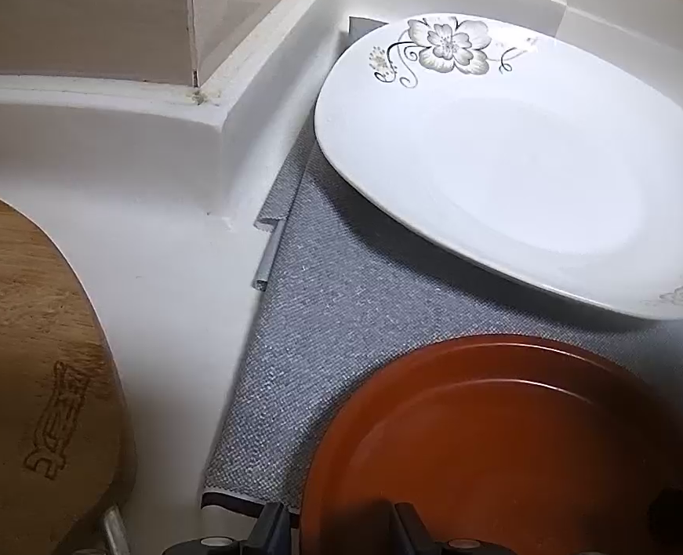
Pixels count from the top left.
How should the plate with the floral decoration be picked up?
Gently, by its rim, keeping it level.
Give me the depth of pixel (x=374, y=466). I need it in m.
0.163 metres
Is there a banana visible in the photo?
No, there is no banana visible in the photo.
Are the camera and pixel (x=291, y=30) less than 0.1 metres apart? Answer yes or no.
No
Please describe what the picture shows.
The picture shows a white plate with a floral design and a round reddish-brown dish on a grey cloth, with part of a wooden board at the left on a pale surface and dark gripper fingers at the bottom edge.
